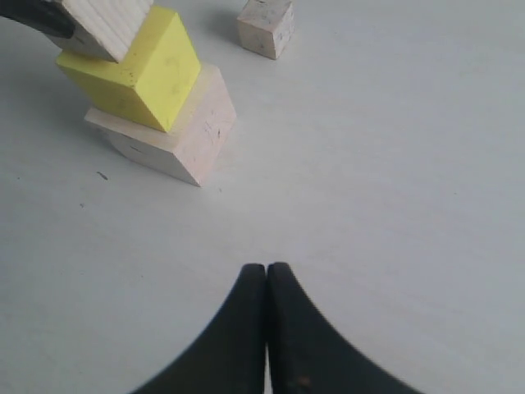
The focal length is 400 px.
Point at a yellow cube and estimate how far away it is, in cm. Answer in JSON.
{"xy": [144, 89], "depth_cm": 25.4}
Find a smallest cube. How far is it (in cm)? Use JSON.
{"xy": [265, 20], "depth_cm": 37.4}
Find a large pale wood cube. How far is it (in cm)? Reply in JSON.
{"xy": [184, 152], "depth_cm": 31.1}
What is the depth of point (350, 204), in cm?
34.4
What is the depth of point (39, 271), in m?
0.360
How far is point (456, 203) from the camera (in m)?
0.333
